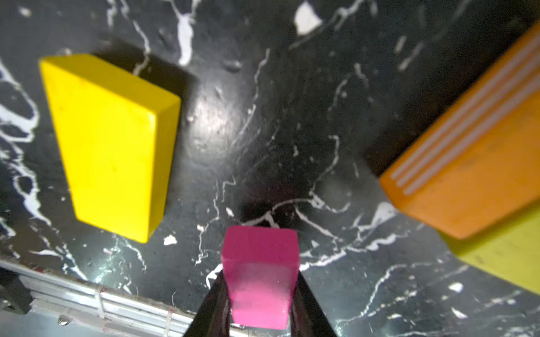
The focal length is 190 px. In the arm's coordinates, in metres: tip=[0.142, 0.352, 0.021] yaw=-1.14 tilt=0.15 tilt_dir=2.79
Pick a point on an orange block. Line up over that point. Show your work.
Orange block: pixel (468, 163)
Where the gripper would land: (263, 278)
Offset right in the image ≈ 0.052 m
Offset up in the image ≈ 0.070 m
Image right, in the arm's axes = (cos(yaw), sin(yaw)) = (cos(-1.14), sin(-1.14)) = (0.418, -0.909)
Image up, in the arm's axes = (-sin(yaw), cos(yaw)) = (0.909, 0.418)
Move = offset right × image right + offset up × image up = 0.052 × (0.418, -0.909) + 0.070 × (0.909, 0.418) = (0.085, -0.018) m
New position = tip + move = (0.142, 0.352) + (0.085, -0.018) = (0.227, 0.334) m
Distance to move = √(0.085² + (-0.018)²) = 0.087 m
Lined up to begin with (within 0.02 m)? 0.087 ≥ 0.02, so no
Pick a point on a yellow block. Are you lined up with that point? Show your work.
Yellow block: pixel (111, 146)
Where the gripper would land: (263, 278)
Offset right in the image ≈ -0.046 m
Offset up in the image ≈ 0.068 m
Image right, in the arm's axes = (cos(yaw), sin(yaw)) = (cos(-1.14), sin(-1.14)) = (0.418, -0.909)
Image up, in the arm's axes = (-sin(yaw), cos(yaw)) = (0.909, 0.418)
Move = offset right × image right + offset up × image up = -0.046 × (0.418, -0.909) + 0.068 × (0.909, 0.418) = (0.043, 0.070) m
New position = tip + move = (0.142, 0.352) + (0.043, 0.070) = (0.185, 0.422) m
Distance to move = √(0.043² + 0.070²) = 0.082 m
Lined up (within 0.02 m)? 0.082 ≥ 0.02, so no
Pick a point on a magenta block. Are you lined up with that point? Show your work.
Magenta block: pixel (260, 263)
Where the gripper would land: (263, 278)
Offset right in the image ≈ 0.000 m
Offset up in the image ≈ 0.031 m
Image right, in the arm's axes = (cos(yaw), sin(yaw)) = (cos(-1.14), sin(-1.14)) = (0.418, -0.909)
Image up, in the arm's axes = (-sin(yaw), cos(yaw)) = (0.909, 0.418)
Move = offset right × image right + offset up × image up = 0.000 × (0.418, -0.909) + 0.031 × (0.909, 0.418) = (0.028, 0.013) m
New position = tip + move = (0.142, 0.352) + (0.028, 0.013) = (0.170, 0.365) m
Distance to move = √(0.028² + 0.013²) = 0.031 m
Lined up (within 0.02 m)? 0.031 ≥ 0.02, so no
